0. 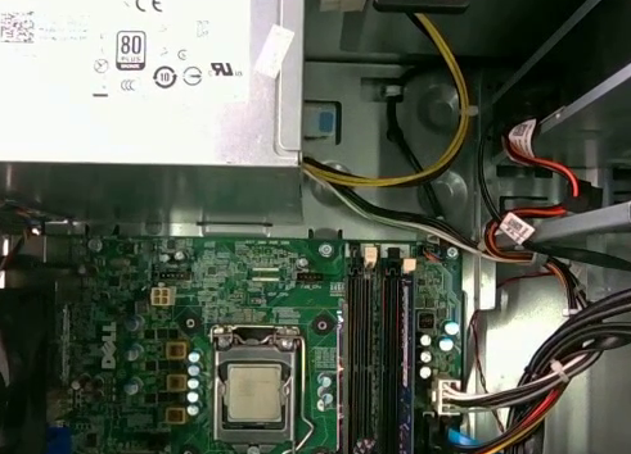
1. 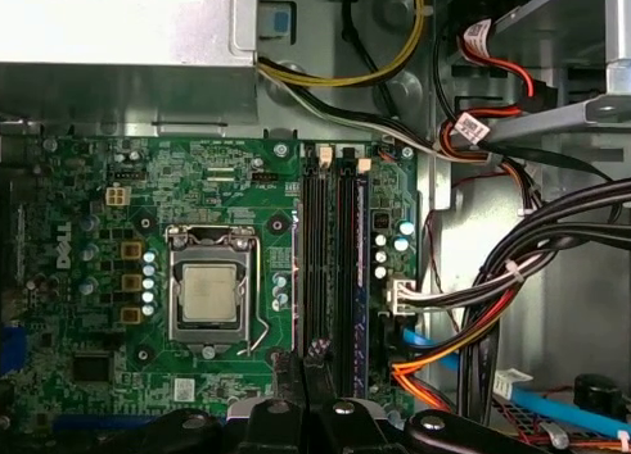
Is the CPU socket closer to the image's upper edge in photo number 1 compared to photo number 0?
Yes.
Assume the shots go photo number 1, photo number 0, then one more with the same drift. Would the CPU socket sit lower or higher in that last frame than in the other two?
Lower.
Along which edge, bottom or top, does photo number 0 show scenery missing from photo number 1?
Top.
